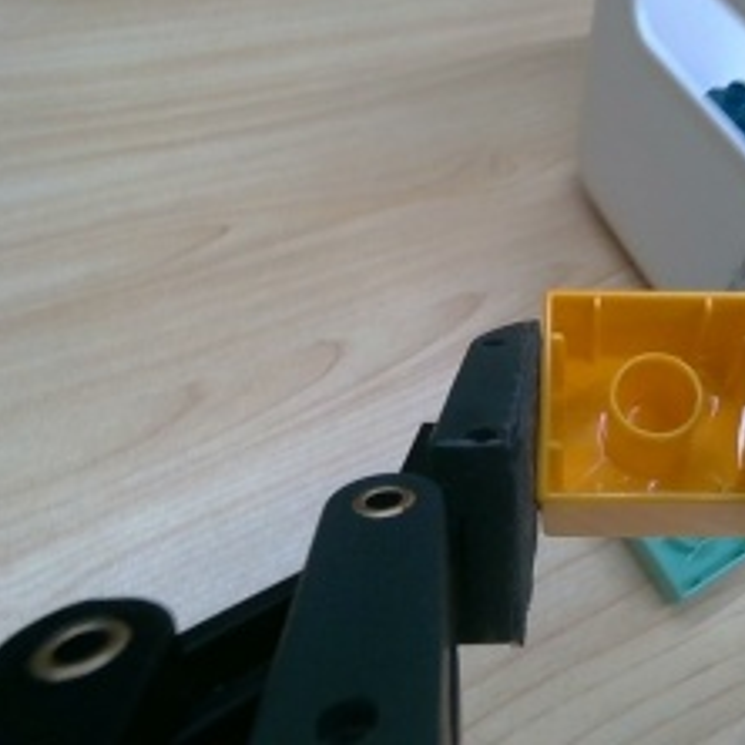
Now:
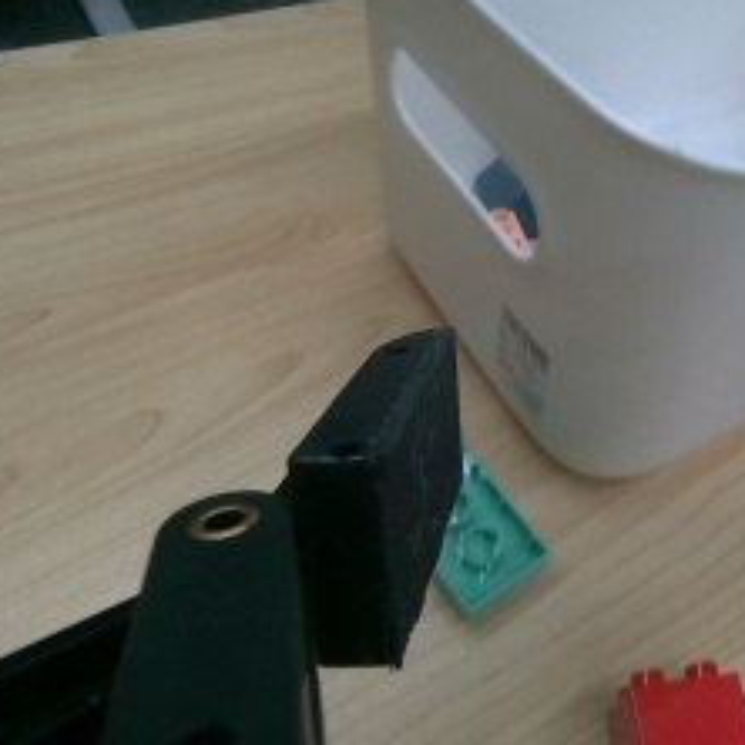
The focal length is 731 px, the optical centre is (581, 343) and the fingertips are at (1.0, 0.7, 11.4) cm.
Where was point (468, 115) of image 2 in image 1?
out of view
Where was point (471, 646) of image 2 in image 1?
[677, 633]
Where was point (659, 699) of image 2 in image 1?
out of view
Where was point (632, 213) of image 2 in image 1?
out of view
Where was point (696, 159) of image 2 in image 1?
out of view
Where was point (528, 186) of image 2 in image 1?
out of view
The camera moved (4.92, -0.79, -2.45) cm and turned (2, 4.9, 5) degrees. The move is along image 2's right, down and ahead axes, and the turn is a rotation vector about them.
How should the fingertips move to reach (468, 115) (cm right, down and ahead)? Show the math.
Match in image 1: out of view, so can't triangulate
Depth ≈ 19.2 cm
Right of the camera = (x - centre x) × depth / focal length = (468 - 581) × 19.2 / 731 = -3.0 cm
Down from the camera = (y - centre y) × depth / focal length = (115 - 343) × 19.2 / 731 = -6.0 cm
Offset = (right, down, depth) - fingertips = (-3.0, -6.0, 19.2) - (1.0, 0.7, 11.4) = (-4.0, -6.7, 7.8) cm
Would the fingertips close on that exact spot? no
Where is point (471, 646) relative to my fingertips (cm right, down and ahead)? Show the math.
Match in image 1: (677, 633)
Lens distortion: small
Without the rotation = (677, 633) rotated by (-2, -4.9, -5) degrees = (641, 653)
Disparity in x = 641 - 471 = 170 px
Pixels from centre = 641 - 581 = 60 px
Depth = (focal length × move right - pixels from centre × move ahead) / disparity = (731 × 4.92 - 60 × (-2.45)) / 170 = (3596.52 - (-147)) / 170 = 3743.52 / 170 = 22.0 cm
Right of the camera = (x - centre x) × depth / focal length = (471 - 581) × 22.0 / 731 = -3.3 cm
Down from the camera = (y - centre y) × depth / focal length = (646 - 343) × 22.0 / 731 = 9.1 cm
Offset = (right, down, depth) - fingertips = (-3.3, 9.1, 22.0) - (1.0, 0.7, 11.4) = (-4.3, 8.4, 10.6) cm
Would the fingertips close on that exact spot? no
